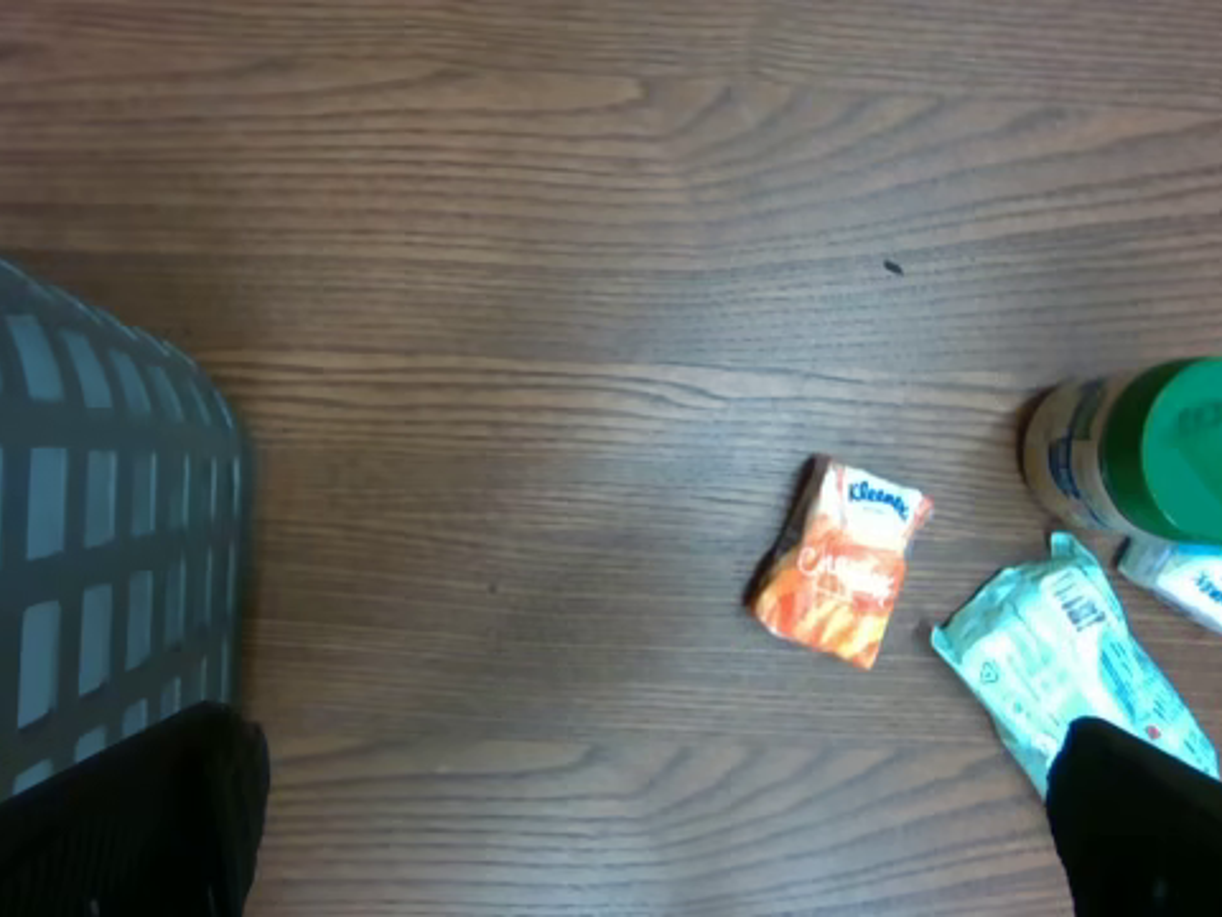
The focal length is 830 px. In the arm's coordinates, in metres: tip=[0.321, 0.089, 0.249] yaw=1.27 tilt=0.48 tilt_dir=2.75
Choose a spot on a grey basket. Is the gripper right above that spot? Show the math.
Grey basket: at (47, 462)
Where the gripper would land: (619, 550)
Gap right in the picture ≈ -0.137 m
Gap up in the picture ≈ 0.034 m
Picture right, in the arm's axes = (cos(yaw), sin(yaw)) = (cos(1.27), sin(1.27)) = (0.296, 0.955)
Picture up, in the arm's axes = (-sin(yaw), cos(yaw)) = (-0.955, 0.296)
Move = gap right × picture right + gap up × picture up = -0.137 × (0.296, 0.955) + 0.034 × (-0.955, 0.296) = (-0.073, -0.121) m
Target = tip + move = (0.321, 0.089) + (-0.073, -0.121) = (0.248, -0.032) m
Length of the move = √((-0.073)² + (-0.121)²) = 0.141 m
Lined up (within 0.02 m)? 0.141 ≥ 0.02, so no
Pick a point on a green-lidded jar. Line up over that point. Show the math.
Green-lidded jar: at (1177, 447)
Where the gripper would land: (619, 550)
Gap right in the picture ≈ 0.186 m
Gap up in the picture ≈ 0.044 m
Picture right, in the arm's axes = (cos(yaw), sin(yaw)) = (cos(1.27), sin(1.27)) = (0.296, 0.955)
Picture up, in the arm's axes = (-sin(yaw), cos(yaw)) = (-0.955, 0.296)
Move = gap right × picture right + gap up × picture up = 0.186 × (0.296, 0.955) + 0.044 × (-0.955, 0.296) = (0.013, 0.191) m
Target = tip + move = (0.321, 0.089) + (0.013, 0.191) = (0.334, 0.280) m
Length of the move = √(0.013² + 0.191²) = 0.191 m
Lined up before moving (within 0.02 m)? 0.191 ≥ 0.02, so no
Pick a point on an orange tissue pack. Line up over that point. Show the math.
Orange tissue pack: at (833, 569)
Where the gripper would land: (619, 550)
Gap right in the picture ≈ 0.084 m
Gap up in the picture ≈ -0.003 m
Picture right, in the arm's axes = (cos(yaw), sin(yaw)) = (cos(1.27), sin(1.27)) = (0.296, 0.955)
Picture up, in the arm's axes = (-sin(yaw), cos(yaw)) = (-0.955, 0.296)
Move = gap right × picture right + gap up × picture up = 0.084 × (0.296, 0.955) + (-0.003) × (-0.955, 0.296) = (0.028, 0.079) m
Target = tip + move = (0.321, 0.089) + (0.028, 0.079) = (0.349, 0.168) m
Length of the move = √(0.028² + 0.079²) = 0.084 m
Lined up before moving (within 0.02 m)? 0.084 ≥ 0.02, so no
